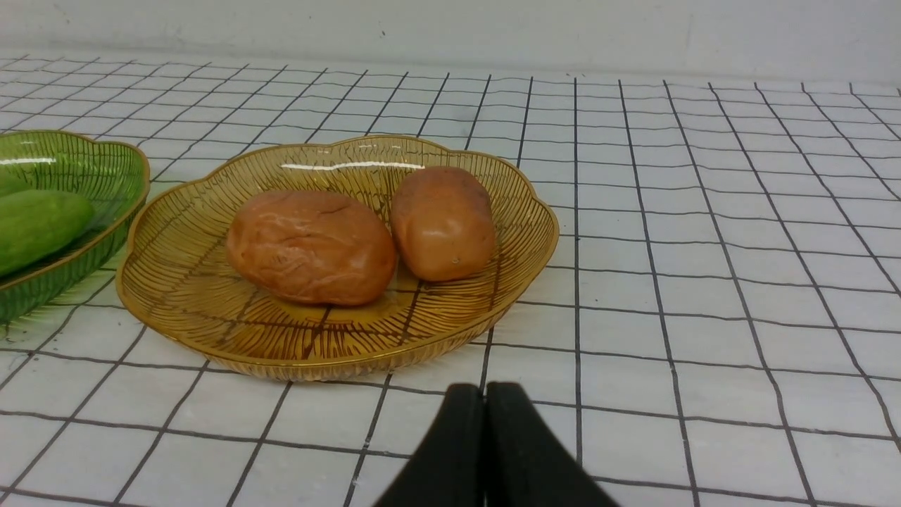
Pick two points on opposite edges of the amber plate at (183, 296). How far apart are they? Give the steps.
True size ~ 24.1 cm
Edge pixels: (116, 284), (559, 233)
Size in the image = sqrt((559 - 116)**2 + (284 - 233)**2) = 446 px
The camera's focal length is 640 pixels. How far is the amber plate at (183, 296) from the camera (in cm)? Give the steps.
Depth = focal length * true size / size in the image = 640 * 24.1 / 446 = 34.6 cm
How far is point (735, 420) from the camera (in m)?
0.306
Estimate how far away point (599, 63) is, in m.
0.719
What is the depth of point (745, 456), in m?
0.289
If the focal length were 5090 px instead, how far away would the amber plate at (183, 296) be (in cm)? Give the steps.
Depth = focal length * true size / size in the image = 5090 * 24.1 / 446 = 275.0 cm
